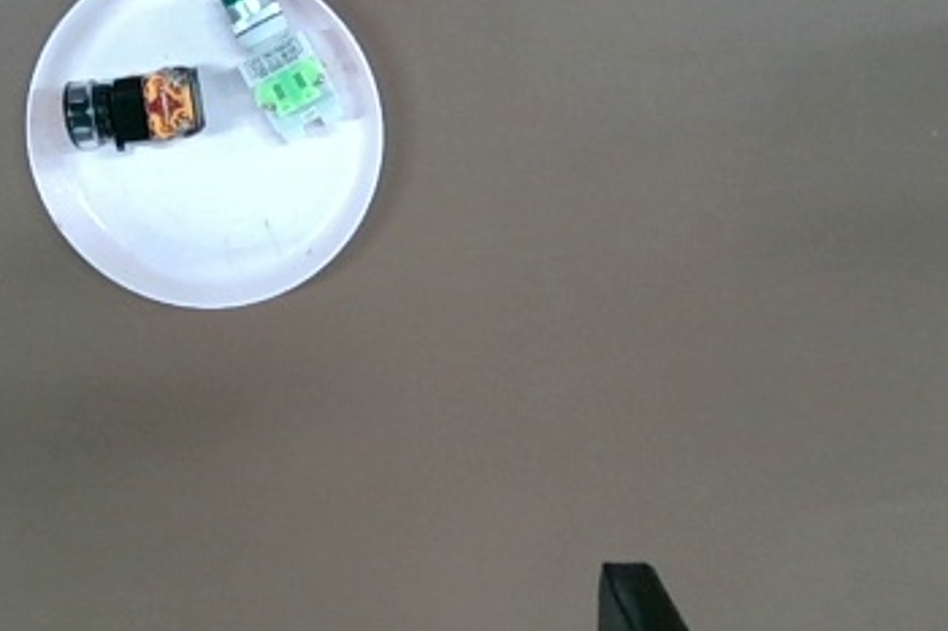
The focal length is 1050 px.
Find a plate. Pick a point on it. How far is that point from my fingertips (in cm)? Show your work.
Where the fingertips would meet: pixel (297, 590), depth ≈ 16.4 cm
Plate: pixel (231, 215), depth ≈ 56.5 cm
Forward = object depth − fingertip depth = 56.5 − 16.4 = 40.1 cm
Right of the fingertips ≈ -6.0 cm
Down from the fingertips ≈ -5.0 cm
Distance = √(forward² + right² + down²) = √(40.1² + (-6.0)² + (-5.0)²) = 40.9 cm
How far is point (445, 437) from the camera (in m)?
0.59
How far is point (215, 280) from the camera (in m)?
0.57
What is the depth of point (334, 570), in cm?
60.5
